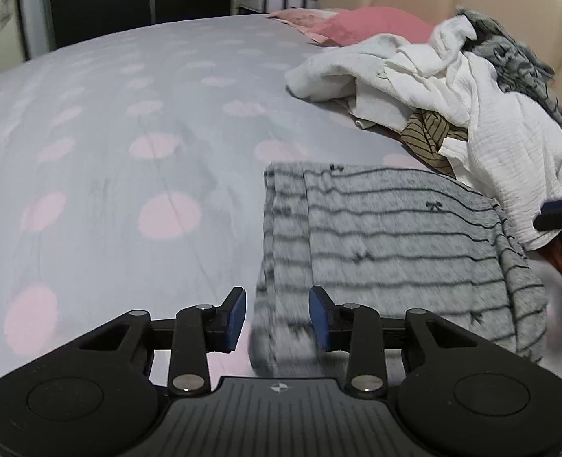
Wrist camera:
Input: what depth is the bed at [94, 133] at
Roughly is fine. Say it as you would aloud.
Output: four hundred seventeen millimetres
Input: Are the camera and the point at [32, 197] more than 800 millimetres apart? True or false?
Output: false
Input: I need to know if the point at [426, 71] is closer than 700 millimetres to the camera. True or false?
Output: true
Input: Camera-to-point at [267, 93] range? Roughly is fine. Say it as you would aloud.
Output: five hundred forty-four millimetres
